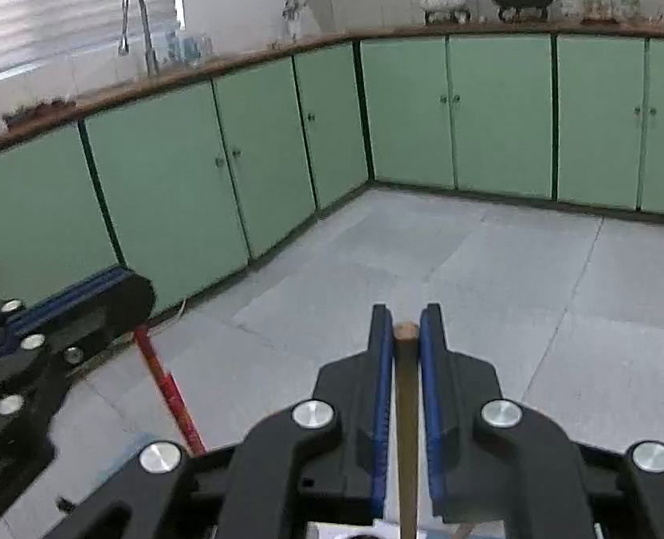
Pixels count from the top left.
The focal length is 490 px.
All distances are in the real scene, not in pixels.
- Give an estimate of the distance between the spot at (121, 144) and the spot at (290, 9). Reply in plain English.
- About 4.5 feet, straight-line.
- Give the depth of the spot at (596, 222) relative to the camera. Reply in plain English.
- That's 5.7 feet.
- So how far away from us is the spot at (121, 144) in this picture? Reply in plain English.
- The camera is 4.4 feet from the spot at (121, 144).
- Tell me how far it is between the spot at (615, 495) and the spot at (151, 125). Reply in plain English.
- The distance is about 5.0 feet.
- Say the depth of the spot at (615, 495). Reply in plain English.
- Around 0.2 feet.
